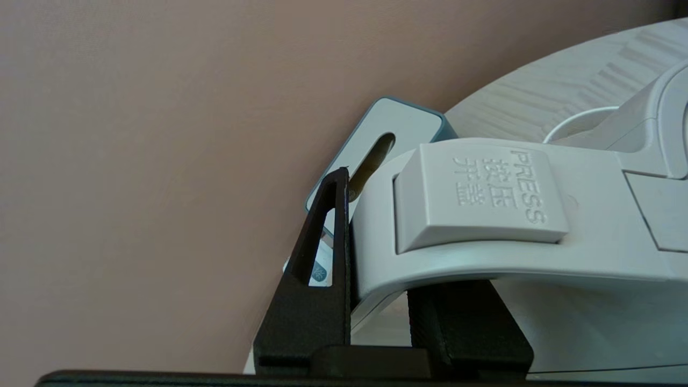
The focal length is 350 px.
What's the z-distance of the teal-edged box near (392, 129) from the camera? Use centimeters. Return JSON.
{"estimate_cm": 42.7}
Based on this photo, what's the distance between the surface at (32, 23) and the surface at (322, 153)? Use centimeters. Return JSON.
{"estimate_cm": 30.4}
Determine whether the surface at (259, 68) is positioned farther from the camera than the surface at (497, 83). Return JSON.
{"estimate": false}
